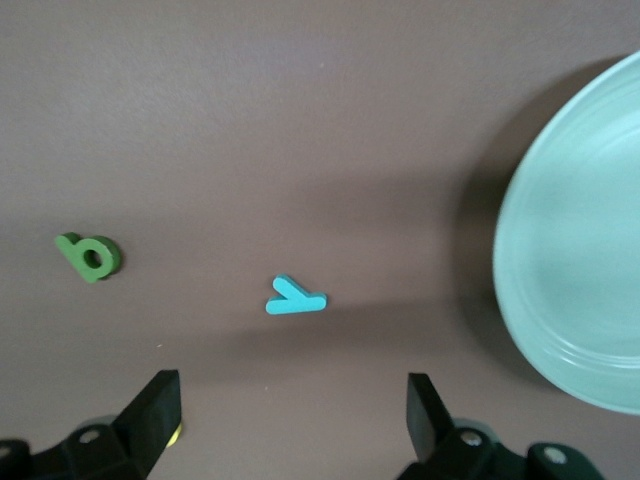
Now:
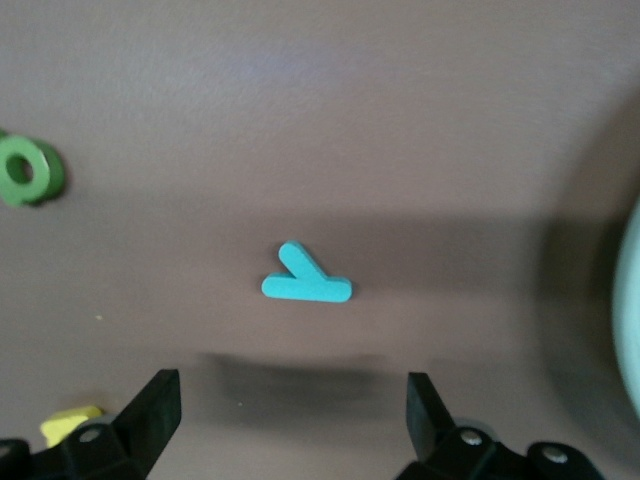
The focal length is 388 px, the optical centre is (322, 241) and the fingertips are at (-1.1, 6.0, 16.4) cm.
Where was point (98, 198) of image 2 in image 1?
[145, 267]
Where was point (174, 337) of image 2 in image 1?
[212, 350]
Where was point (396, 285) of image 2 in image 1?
[356, 292]
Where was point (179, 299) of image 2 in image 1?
[211, 325]
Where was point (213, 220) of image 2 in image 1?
[225, 269]
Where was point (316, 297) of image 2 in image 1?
[303, 309]
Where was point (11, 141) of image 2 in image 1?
[83, 242]
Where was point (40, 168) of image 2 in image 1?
[105, 255]
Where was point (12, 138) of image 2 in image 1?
[84, 240]
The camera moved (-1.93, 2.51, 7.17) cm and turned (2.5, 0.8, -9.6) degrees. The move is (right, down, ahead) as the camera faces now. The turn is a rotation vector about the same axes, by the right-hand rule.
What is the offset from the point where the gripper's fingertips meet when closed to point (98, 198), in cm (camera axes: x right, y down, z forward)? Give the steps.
Same point in image 1: (145, 267)
Lens distortion: small
Corrected for the turn = (145, 267) rotated by (-2.5, -0.8, 9.6) degrees = (135, 254)
Disparity in y = 254 - 198 = 56 px
Pixels from centre = 254 - 241 = 13 px
Depth = (focal length × move down - pixels from centre × move ahead) / disparity = (388 × 2.51 - 13 × 7.17) / 56 = (973.88 - 93.21) / 56 = 880.67 / 56 = 15.7 cm
Right of the camera = (x - centre x) × depth / focal length = (98 - 322) × 15.7 / 388 = -9.1 cm
Down from the camera = (y - centre y) × depth / focal length = (198 - 241) × 15.7 / 388 = -1.7 cm
From the fingertips = (right, down, depth) - fingertips = (-9.1, -1.7, 15.7) - (-1.1, 6.0, 16.4) = (-8.0, -7.7, -0.7) cm
Would the fingertips close on that exact spot? no
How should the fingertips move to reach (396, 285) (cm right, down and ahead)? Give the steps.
Same point in image 1: (356, 292)
Lens distortion: small
Corrected for the turn = (356, 292) rotated by (-2.5, -0.8, 9.6) degrees = (340, 314)
Disparity in x = 340 - 396 = -56 px
Pixels from centre = 340 - 322 = 18 px
Depth = (focal length × move right - pixels from centre × move ahead) / disparity = (388 × (-1.93) - 18 × 7.17) / (-56) = (-748.84 - 129.06) / (-56) = -877.9 / (-56) = 15.7 cm
Right of the camera = (x - centre x) × depth / focal length = (396 - 322) × 15.7 / 388 = 3.0 cm
Down from the camera = (y - centre y) × depth / focal length = (285 - 241) × 15.7 / 388 = 1.8 cm
From the fingertips = (right, down, depth) - fingertips = (3.0, 1.8, 15.7) - (-1.1, 6.0, 16.4) = (4.1, -4.2, -0.7) cm
Would the fingertips close on that exact spot? no
